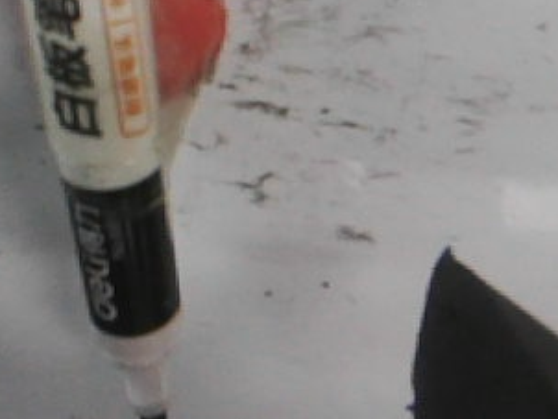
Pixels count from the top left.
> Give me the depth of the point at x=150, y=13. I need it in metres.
0.114 metres from the camera.
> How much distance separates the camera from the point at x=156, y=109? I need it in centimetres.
It's about 11.9 centimetres away.
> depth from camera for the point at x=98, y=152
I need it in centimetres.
Close to 11.7 centimetres.
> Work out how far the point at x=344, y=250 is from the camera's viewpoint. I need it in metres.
Looks like 0.165 metres.
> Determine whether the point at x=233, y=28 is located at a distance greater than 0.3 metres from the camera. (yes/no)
No
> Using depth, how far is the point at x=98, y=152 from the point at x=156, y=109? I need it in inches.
About 0.4 inches apart.
